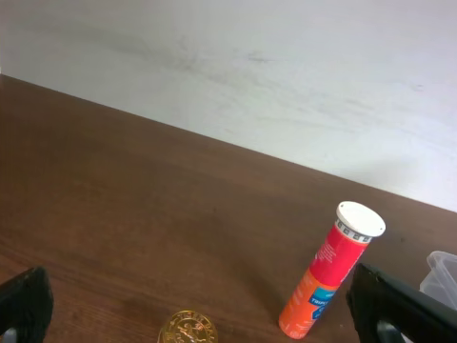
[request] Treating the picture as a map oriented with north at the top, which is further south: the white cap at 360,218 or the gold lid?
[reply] the gold lid
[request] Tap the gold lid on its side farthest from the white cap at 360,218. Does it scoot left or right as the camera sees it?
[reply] right
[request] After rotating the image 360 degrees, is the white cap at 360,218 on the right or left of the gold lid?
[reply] right
